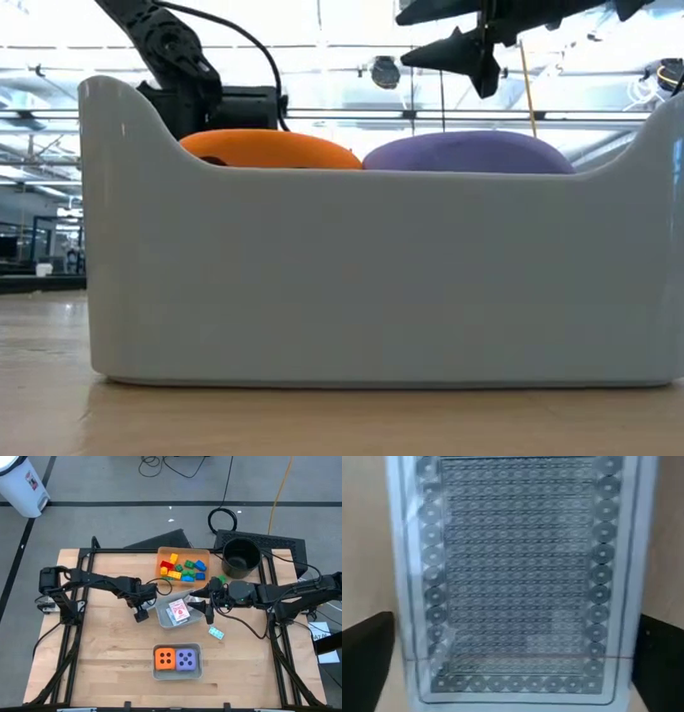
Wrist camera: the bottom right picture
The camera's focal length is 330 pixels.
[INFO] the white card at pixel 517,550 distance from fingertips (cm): 3.5
